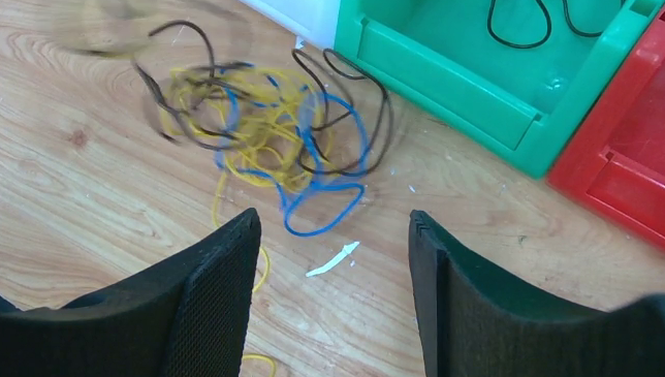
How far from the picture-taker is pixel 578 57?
0.21m

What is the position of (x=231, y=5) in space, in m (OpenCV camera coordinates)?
(-0.068, -0.125, 0.300)

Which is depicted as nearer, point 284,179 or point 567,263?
point 567,263

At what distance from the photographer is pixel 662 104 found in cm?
19.9

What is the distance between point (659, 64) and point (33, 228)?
36.2cm

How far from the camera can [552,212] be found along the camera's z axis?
0.21m

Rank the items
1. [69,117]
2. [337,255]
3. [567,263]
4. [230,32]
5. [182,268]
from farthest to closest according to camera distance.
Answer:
[69,117], [230,32], [337,255], [567,263], [182,268]

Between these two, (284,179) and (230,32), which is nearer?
(284,179)

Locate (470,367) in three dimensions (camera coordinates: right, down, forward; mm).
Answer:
(24, 31, 76)

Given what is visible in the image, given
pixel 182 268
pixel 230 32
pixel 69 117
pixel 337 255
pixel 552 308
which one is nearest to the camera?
pixel 552 308

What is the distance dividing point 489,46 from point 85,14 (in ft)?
1.00

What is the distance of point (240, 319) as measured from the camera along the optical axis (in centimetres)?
12.5

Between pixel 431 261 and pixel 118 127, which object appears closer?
pixel 431 261

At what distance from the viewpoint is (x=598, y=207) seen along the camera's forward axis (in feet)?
0.57

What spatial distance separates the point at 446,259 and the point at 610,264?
5.53 inches

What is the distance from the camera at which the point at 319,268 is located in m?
0.24

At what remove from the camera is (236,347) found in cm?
12.3

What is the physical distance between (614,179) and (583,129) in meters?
0.02

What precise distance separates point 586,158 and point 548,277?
64 millimetres

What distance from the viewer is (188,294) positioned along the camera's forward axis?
0.09m

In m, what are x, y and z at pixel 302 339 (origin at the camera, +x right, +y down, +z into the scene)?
(-0.015, 0.078, 0.235)

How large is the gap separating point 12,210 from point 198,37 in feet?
0.59

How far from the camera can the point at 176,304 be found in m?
0.08
